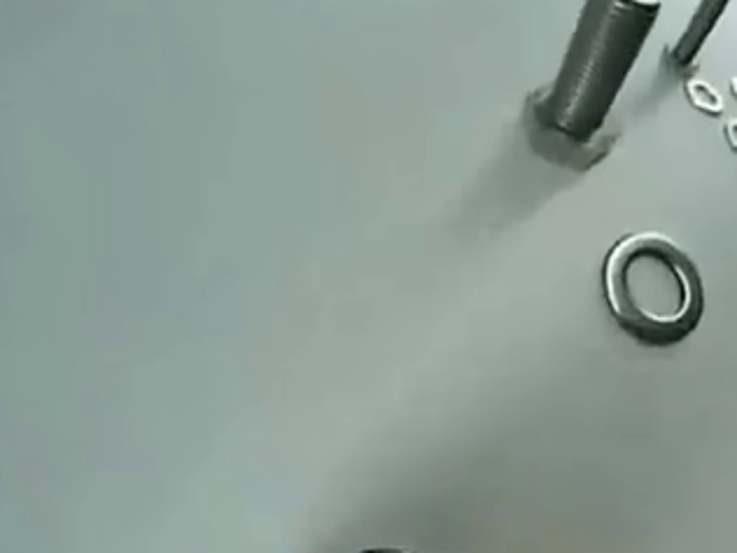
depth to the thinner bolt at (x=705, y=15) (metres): 0.143
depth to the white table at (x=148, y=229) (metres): 0.155
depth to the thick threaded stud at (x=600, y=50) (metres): 0.115
